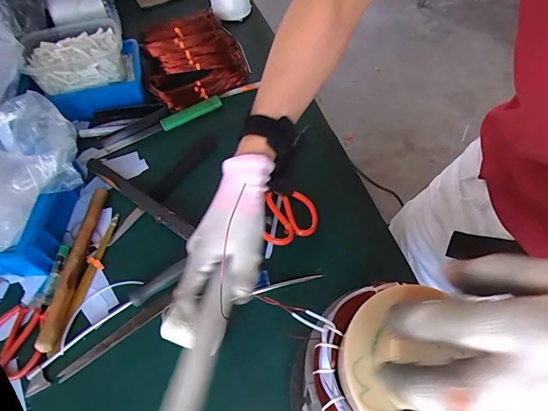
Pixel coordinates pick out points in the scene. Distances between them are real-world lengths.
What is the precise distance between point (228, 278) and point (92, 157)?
0.42 m

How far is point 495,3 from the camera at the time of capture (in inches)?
74.45

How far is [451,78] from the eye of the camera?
1699 millimetres

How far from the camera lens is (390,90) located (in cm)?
170.5

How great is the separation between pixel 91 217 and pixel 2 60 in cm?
25.6

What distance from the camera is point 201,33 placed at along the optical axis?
73.3 centimetres

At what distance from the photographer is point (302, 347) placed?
0.43 metres

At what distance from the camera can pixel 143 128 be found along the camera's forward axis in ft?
2.13

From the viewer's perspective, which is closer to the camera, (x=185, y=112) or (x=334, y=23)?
(x=334, y=23)

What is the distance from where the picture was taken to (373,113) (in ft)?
5.43

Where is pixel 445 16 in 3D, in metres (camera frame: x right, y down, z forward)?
(0.892, -0.980, 1.902)

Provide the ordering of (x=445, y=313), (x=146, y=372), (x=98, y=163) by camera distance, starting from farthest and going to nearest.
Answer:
1. (x=98, y=163)
2. (x=146, y=372)
3. (x=445, y=313)

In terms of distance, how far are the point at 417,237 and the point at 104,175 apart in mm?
500

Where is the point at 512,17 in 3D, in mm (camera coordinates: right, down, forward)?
(1180, -928, 1812)

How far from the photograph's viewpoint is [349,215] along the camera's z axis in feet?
1.84

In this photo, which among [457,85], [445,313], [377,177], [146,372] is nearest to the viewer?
[445,313]

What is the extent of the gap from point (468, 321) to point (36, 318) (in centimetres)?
52.4

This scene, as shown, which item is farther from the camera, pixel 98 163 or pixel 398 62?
pixel 398 62

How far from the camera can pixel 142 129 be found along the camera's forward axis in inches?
25.57

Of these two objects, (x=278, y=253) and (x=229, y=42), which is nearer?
(x=278, y=253)

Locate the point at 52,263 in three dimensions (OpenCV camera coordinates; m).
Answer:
(-0.312, 0.082, 0.515)

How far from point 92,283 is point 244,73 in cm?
47.0

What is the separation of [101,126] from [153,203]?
0.22m
